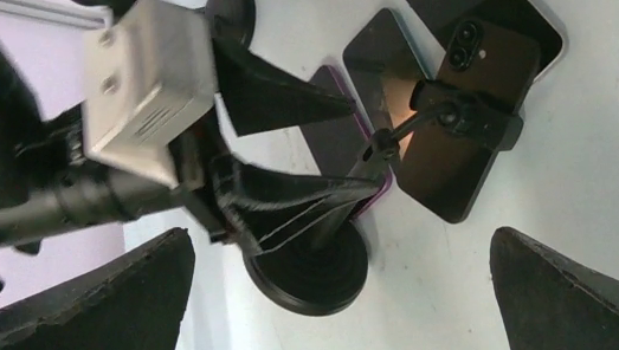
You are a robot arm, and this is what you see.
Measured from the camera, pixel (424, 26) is 419 millimeters away.
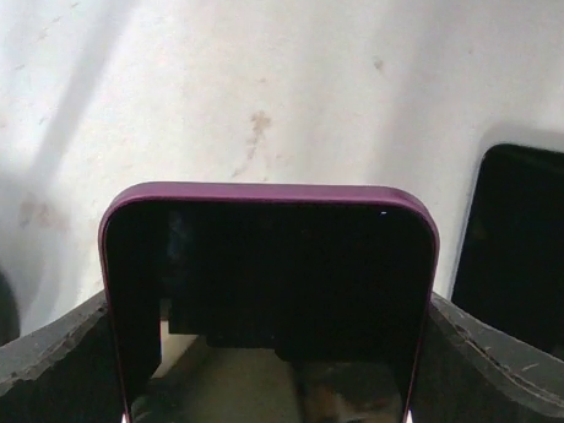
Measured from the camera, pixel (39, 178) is 320 millimeters away.
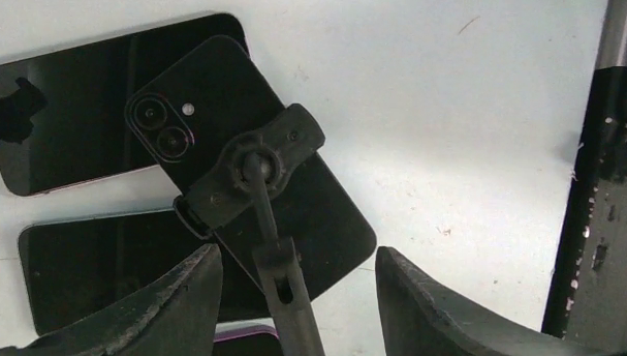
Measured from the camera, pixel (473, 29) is 256 millimeters away.
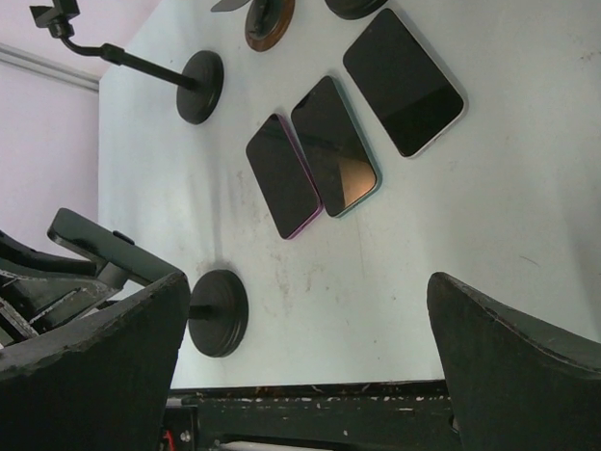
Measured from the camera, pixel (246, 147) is 535 millimeters away.
